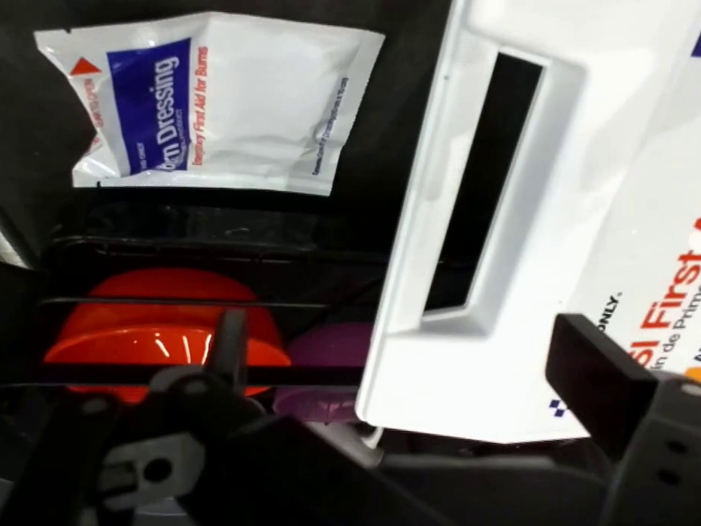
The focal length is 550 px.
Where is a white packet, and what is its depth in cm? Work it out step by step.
Pixel: (223, 92)
Edge pixels: (79, 96), (358, 107)
Span in the image = √((358 − 79)² + (107 − 96)²) = 279 px
Actual span ≈ 12.5 cm
Distance = focal length × actual span / span in the image = 550 × 12.5 / 279 = 24.6 cm
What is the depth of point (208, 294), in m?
0.291
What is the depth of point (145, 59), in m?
0.223
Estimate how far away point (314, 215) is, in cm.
31.4
